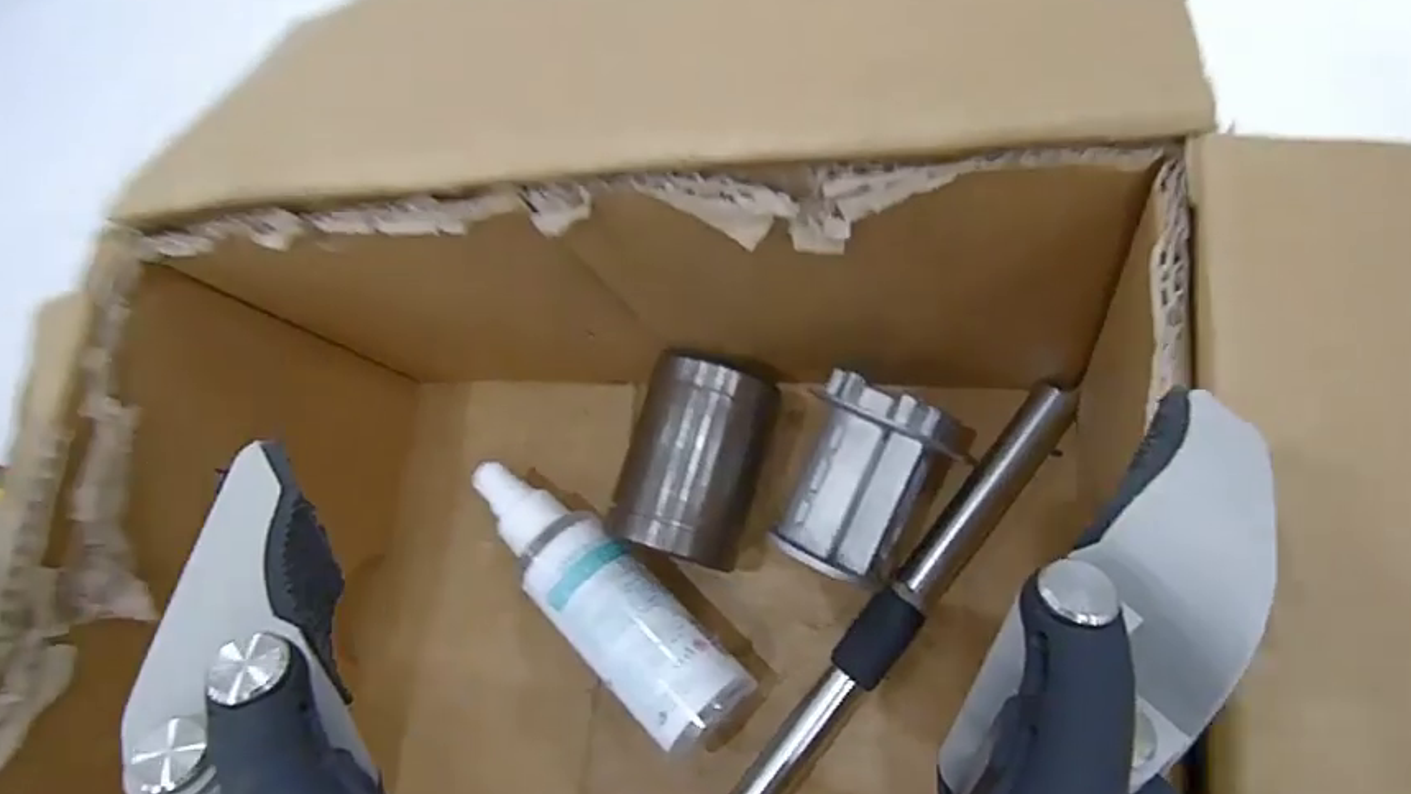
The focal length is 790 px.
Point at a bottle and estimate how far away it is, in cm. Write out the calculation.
Pixel: (623, 612)
Opposite edges: (564, 637), (642, 564)
Span in the image = sqrt((642 - 564)^2 + (637 - 564)^2) = 107 px
Physical span ≈ 3.7 cm
Depth = focal length * physical span / span in the image = 790 * 3.7 / 107 = 27.3 cm
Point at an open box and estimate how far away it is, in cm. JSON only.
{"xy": [651, 20], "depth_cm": 20.3}
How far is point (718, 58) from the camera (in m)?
0.187
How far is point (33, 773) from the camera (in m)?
0.220
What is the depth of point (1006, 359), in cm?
24.6
